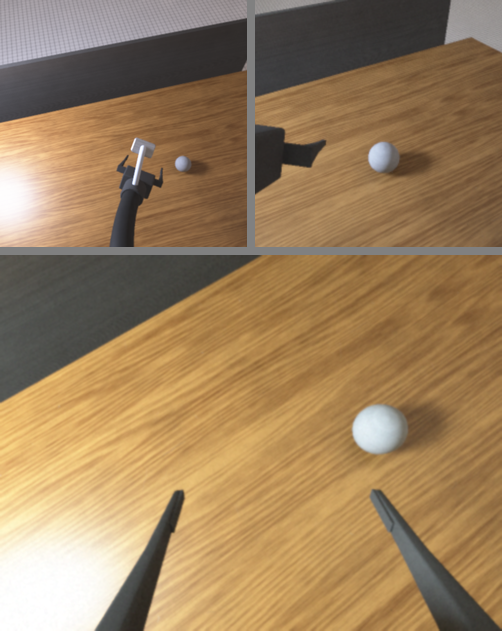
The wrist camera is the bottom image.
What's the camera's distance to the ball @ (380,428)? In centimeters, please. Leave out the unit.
28.7
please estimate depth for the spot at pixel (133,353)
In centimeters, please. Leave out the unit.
42.7
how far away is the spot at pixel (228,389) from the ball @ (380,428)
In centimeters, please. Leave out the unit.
20.2
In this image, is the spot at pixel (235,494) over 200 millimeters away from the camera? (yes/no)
yes
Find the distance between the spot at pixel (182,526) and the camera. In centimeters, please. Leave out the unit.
32.1
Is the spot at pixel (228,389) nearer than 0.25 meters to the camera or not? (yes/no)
no
